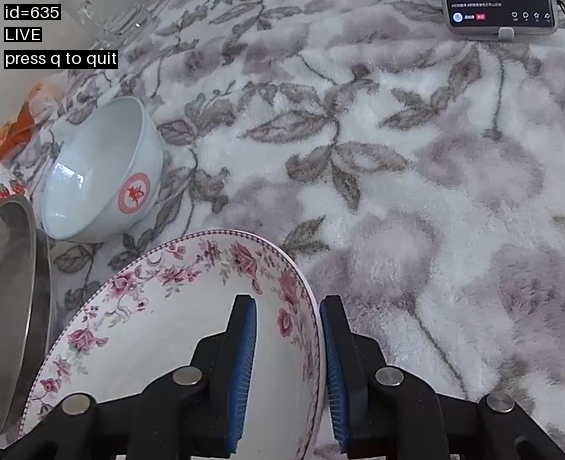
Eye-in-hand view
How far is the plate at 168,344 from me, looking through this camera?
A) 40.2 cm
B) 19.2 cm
B
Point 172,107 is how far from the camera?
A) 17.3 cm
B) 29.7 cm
B
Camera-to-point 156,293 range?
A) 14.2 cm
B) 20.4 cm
B
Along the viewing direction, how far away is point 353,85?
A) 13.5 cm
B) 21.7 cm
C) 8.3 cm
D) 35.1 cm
B
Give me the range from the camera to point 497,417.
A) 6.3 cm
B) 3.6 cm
A
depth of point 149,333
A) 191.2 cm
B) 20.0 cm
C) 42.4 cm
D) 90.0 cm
B
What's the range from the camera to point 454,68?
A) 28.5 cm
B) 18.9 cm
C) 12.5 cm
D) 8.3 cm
B
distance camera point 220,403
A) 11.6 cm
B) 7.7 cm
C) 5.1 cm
B
